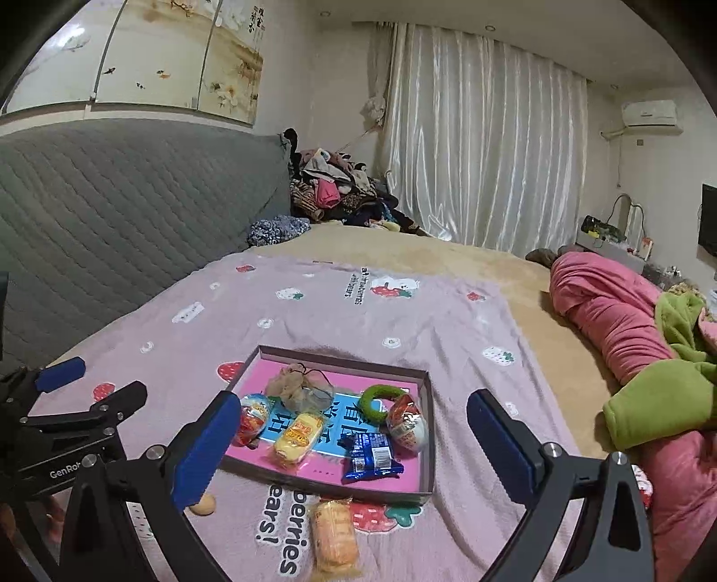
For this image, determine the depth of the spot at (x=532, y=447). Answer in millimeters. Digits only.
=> 68
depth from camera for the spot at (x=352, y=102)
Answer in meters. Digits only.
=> 2.10
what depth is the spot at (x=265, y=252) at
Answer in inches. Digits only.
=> 43
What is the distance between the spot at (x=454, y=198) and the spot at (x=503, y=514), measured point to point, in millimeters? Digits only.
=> 2474
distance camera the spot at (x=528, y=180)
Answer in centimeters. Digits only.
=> 206
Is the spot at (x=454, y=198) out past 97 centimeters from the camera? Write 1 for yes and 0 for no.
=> 1
